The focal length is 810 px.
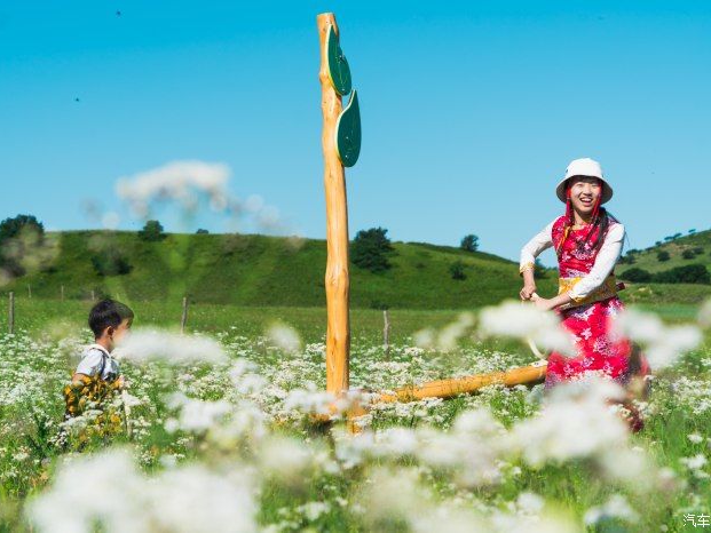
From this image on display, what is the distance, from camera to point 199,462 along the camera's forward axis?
14.7 feet

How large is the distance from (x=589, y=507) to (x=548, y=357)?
2.92 meters

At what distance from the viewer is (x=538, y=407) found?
7.09 meters

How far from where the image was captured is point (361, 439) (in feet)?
13.9

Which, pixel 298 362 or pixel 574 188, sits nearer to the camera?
pixel 574 188

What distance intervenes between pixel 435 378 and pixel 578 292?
3189 millimetres

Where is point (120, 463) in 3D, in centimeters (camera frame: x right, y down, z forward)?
(-118, 99, 406)

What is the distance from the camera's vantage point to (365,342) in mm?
24477

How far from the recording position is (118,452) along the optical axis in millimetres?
4946

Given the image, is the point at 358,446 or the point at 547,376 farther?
the point at 547,376

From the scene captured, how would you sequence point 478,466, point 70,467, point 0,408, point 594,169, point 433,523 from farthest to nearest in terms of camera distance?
1. point 0,408
2. point 594,169
3. point 70,467
4. point 478,466
5. point 433,523

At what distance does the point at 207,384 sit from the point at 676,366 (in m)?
8.06

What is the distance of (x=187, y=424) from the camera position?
4.33 meters

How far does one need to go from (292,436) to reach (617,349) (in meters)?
2.82

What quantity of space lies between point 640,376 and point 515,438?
2.82 metres

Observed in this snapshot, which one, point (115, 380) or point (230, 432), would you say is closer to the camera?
point (230, 432)

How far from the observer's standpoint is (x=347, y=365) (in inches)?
271

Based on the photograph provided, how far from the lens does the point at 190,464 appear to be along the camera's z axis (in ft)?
14.5

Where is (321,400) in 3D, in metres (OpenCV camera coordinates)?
(-0.21, 0.82, 4.95)

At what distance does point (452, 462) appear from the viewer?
161 inches

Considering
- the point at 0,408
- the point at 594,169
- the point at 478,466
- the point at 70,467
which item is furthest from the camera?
the point at 0,408

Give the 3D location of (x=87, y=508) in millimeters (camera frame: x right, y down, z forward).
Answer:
(-1117, 1009, 3373)

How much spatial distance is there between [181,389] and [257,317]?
3707 cm
